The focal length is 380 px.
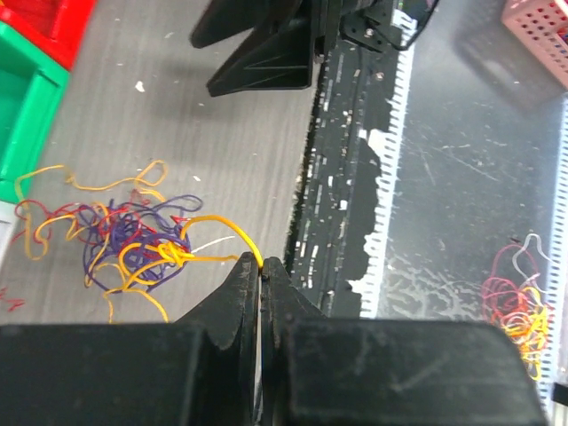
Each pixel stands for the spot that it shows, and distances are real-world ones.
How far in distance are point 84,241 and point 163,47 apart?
210 mm

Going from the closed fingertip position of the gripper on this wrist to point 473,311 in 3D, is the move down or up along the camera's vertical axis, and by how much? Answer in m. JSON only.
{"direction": "down", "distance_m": 0.123}

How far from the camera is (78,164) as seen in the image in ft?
1.14

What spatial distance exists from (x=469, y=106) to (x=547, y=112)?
185 millimetres

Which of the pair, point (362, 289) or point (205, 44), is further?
point (362, 289)

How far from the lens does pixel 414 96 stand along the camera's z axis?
53.3 cm

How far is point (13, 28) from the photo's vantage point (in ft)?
0.88

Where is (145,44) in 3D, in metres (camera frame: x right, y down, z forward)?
(-0.140, -0.170, 0.379)

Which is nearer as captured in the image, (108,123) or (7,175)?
(7,175)

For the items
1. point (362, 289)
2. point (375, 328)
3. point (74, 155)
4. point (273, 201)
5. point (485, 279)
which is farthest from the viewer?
point (485, 279)

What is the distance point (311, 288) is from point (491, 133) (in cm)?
38.0

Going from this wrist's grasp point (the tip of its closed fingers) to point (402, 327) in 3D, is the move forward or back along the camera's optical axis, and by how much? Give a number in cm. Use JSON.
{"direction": "back", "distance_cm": 11.4}

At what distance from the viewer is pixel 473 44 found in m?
0.59

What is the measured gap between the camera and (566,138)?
68.3 cm

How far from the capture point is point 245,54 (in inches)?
10.90

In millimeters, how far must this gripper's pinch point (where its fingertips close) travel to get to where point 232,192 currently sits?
272

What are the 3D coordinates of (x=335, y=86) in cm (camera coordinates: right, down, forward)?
(6.4, -15.7, 47.9)

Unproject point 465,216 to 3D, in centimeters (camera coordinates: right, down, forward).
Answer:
(26.0, 0.4, 56.5)

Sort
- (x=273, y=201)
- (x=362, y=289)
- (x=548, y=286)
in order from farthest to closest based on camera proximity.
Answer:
(x=548, y=286) > (x=362, y=289) > (x=273, y=201)

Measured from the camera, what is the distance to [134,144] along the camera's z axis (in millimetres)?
371

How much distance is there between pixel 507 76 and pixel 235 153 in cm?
47.6

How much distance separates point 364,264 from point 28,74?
0.40 metres

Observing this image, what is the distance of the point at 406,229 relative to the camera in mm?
516

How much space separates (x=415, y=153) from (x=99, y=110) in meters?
0.39

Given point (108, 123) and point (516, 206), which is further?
point (516, 206)

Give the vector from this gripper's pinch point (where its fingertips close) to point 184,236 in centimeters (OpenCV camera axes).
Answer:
(-9.0, 0.5, 23.1)

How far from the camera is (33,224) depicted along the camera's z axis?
32.9cm
